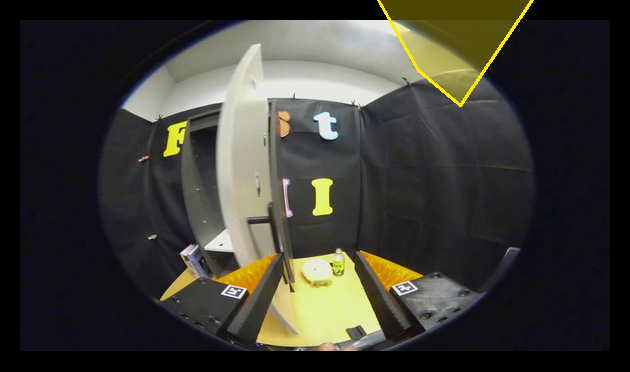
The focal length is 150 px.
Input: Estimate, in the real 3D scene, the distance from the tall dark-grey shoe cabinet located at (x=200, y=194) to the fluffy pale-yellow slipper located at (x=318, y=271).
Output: 663 millimetres.
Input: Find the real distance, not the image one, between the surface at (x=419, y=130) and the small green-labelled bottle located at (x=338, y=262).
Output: 908 millimetres.
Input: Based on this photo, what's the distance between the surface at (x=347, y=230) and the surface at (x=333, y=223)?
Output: 143 millimetres.
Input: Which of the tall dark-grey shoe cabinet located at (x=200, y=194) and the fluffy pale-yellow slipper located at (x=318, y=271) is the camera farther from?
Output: The fluffy pale-yellow slipper.
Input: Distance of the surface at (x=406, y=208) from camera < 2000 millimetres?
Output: Yep.
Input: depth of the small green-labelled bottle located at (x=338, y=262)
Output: 646 millimetres.
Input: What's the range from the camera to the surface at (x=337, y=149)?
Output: 1062 millimetres.
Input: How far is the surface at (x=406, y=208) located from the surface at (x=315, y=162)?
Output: 694 millimetres.
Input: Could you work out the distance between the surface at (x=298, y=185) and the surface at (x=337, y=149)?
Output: 418 millimetres.
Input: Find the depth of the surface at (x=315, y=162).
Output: 1021 millimetres.
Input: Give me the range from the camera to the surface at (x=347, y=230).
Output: 1143 millimetres.
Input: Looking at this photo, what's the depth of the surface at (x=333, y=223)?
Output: 1103 millimetres.
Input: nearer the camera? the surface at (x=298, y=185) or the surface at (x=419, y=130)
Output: The surface at (x=419, y=130).
